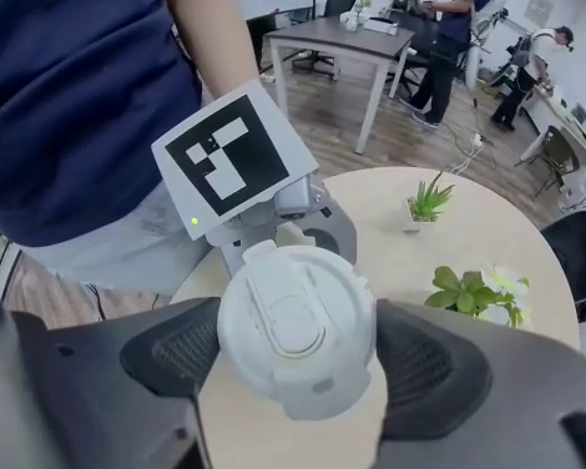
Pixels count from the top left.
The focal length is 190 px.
Give the depth of the round white lid located at x=294, y=317 relative to the camera. In inches, please.
Answer:
3.3 in.
Say how far the spot at x=267, y=299 is from the spot at x=382, y=261. In inches, please.
Answer:
9.5 in.
Is the spot at x=249, y=326 in excess of 1 in from the lens?
Answer:
Yes.
From where this photo was taken, how far away is the spot at x=322, y=332 (inches)?
Answer:
3.2 in.
Give me the range from the camera to the spot at x=198, y=183. In inches, please.
Answer:
3.6 in.
